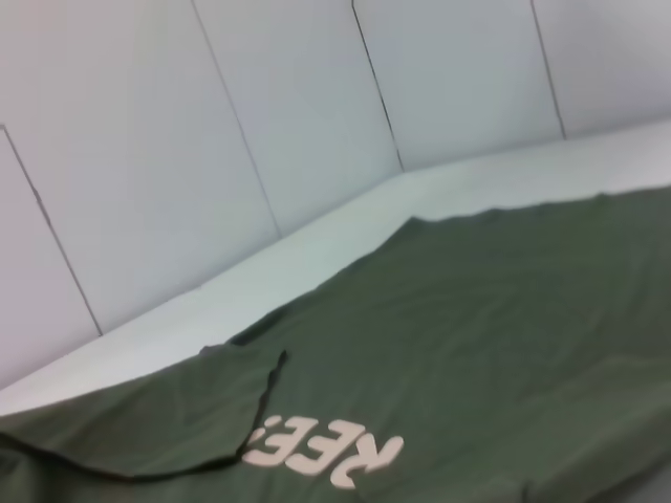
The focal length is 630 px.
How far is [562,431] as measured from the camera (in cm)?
34.9

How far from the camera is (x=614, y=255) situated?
57.6 centimetres

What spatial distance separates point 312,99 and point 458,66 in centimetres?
29.7

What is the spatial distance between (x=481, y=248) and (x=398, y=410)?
1.101ft

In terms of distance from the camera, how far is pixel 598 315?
18.64 inches

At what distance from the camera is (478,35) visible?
1204mm

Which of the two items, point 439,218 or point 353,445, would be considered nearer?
point 353,445

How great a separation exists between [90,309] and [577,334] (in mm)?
731

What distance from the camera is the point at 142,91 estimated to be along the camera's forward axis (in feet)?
3.392

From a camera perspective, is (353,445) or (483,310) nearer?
(353,445)

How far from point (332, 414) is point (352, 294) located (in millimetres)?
264

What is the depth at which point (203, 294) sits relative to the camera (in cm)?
96.4

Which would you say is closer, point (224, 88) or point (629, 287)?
point (629, 287)

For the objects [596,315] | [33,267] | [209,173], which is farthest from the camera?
[209,173]

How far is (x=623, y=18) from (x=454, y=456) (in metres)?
0.907

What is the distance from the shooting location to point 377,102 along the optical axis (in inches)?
56.09

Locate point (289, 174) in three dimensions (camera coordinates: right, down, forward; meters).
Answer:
(-0.101, -0.156, 1.245)

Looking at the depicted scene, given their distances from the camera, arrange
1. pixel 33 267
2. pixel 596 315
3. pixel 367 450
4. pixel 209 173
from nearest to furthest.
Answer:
pixel 367 450
pixel 596 315
pixel 33 267
pixel 209 173

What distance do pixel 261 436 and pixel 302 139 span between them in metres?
0.885

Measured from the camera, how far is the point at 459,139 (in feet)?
4.337

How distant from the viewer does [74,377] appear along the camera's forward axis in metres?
0.783

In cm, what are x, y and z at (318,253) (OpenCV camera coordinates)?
(-3.6, -0.1, 98.0)

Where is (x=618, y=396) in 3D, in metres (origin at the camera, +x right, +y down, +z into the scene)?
(0.157, 0.081, 0.363)
